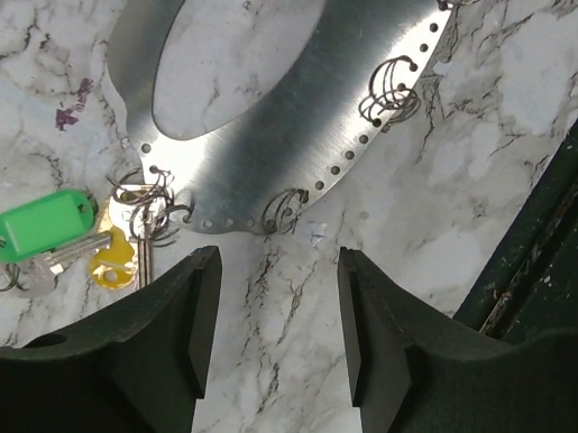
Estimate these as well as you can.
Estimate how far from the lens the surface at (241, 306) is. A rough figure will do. Approx. 22 cm
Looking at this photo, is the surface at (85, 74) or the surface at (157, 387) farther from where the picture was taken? The surface at (85, 74)
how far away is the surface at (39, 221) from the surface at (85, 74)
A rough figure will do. Approx. 7 cm
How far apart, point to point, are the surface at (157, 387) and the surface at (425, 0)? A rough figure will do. Approx. 18 cm
